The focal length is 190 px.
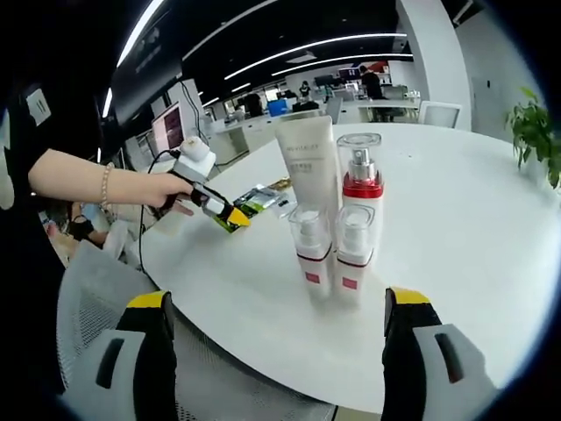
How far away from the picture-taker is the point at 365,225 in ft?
0.399

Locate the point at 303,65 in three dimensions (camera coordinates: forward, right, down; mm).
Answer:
(4232, 776, -4350)

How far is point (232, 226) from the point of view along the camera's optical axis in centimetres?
37.7

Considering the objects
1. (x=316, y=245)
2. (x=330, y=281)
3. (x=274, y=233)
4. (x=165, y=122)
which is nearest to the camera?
(x=316, y=245)

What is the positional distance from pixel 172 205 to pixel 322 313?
1.017 feet

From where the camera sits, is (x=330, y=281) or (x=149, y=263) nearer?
(x=330, y=281)

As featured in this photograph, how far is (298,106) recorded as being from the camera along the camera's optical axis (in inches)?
97.37

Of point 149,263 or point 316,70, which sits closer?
point 149,263

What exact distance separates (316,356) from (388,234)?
0.204m

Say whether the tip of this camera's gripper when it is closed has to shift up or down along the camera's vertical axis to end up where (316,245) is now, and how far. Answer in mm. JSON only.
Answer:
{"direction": "up", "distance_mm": 27}

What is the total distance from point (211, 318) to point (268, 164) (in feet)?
1.858

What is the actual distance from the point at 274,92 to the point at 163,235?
222.40 inches

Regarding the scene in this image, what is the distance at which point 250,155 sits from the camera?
2.910ft

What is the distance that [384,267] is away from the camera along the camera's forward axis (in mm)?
208

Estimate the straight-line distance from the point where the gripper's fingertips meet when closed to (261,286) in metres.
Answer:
0.130

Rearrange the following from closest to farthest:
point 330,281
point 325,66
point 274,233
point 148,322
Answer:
point 148,322
point 330,281
point 274,233
point 325,66

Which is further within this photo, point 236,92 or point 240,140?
point 236,92

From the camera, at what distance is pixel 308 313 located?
7.55 inches

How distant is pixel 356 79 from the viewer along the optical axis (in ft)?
12.292

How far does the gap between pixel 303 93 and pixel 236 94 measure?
2025 millimetres

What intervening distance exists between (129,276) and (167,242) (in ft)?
0.498

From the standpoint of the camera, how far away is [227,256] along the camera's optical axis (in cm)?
31.4

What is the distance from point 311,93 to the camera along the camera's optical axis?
4.676 metres

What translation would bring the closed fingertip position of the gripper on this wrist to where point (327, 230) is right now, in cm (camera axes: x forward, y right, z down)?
(2.8, 3.2, -3.9)

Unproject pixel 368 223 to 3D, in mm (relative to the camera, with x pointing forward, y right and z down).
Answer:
(122, 65, 9)

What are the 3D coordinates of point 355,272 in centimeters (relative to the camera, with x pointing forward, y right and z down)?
(14.3, 6.7, 5.2)

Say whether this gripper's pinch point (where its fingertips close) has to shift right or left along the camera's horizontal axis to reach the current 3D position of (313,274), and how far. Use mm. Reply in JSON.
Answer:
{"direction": "right", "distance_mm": 23}
